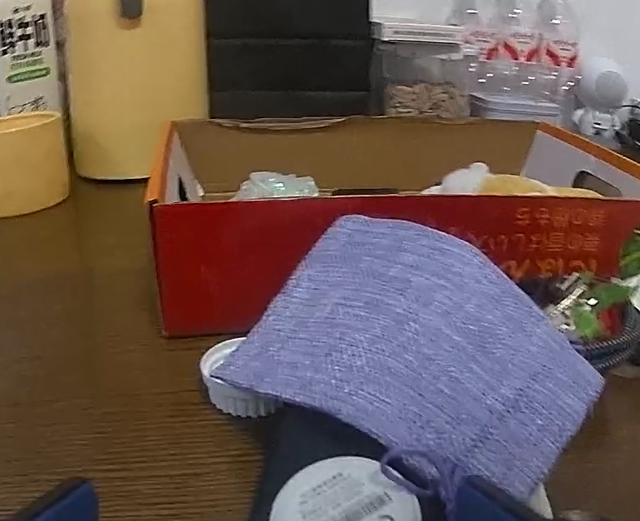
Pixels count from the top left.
At which pixel can you see the red box, and how far away, in mm? Answer "None" if you can't see it.
Answer:
(226, 257), 294mm
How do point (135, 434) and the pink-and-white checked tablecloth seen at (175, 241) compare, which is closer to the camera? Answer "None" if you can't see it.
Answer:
None
Please estimate how far point (301, 334) lies from the purple pouch seen at (415, 349). Answer "None" if you can't see it.
Answer:
Around 49mm.
Which has the lower depth value, point (376, 489) or point (417, 232)?
Answer:
Point (376, 489).
What's the range from the camera to the white lid seen at (228, 383)? Answer "None" if you can't see it.
Answer:
Around 239mm.
In this picture, how far from the camera is point (24, 457)?
Answer:
Around 223mm.
